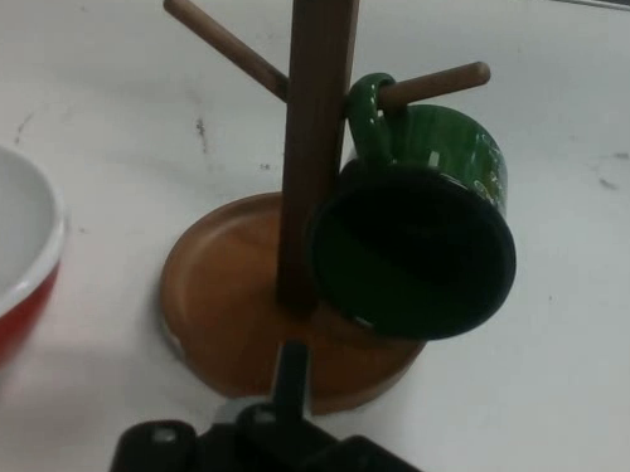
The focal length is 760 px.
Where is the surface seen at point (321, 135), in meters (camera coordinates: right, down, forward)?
(0.003, -0.043, 0.325)

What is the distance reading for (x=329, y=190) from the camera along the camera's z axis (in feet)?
1.118

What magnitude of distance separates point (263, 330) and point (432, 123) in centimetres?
14.2

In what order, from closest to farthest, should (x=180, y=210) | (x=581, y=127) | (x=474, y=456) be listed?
(x=474, y=456), (x=180, y=210), (x=581, y=127)

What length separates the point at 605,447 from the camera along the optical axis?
383 millimetres

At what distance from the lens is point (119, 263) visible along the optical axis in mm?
447

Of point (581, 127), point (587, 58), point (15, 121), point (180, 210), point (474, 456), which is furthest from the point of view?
point (587, 58)

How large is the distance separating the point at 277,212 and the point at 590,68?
344 mm

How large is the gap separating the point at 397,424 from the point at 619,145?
312 millimetres

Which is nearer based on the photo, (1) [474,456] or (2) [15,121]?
(1) [474,456]

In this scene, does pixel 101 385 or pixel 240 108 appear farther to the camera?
pixel 240 108

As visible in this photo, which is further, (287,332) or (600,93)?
(600,93)

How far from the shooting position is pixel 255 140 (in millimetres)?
540

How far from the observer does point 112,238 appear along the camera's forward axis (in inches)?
18.16

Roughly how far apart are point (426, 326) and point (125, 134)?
0.926ft

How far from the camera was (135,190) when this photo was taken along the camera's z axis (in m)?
0.492

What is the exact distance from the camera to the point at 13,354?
0.394 metres

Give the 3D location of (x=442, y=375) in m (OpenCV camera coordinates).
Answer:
(0.068, 0.075, 0.407)

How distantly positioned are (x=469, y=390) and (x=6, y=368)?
23.6cm

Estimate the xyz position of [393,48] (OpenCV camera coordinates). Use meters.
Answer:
(0.067, -0.160, 0.645)

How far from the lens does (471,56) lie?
64.7 centimetres

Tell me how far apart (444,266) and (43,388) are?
0.674 ft

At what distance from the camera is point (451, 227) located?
37.6 cm
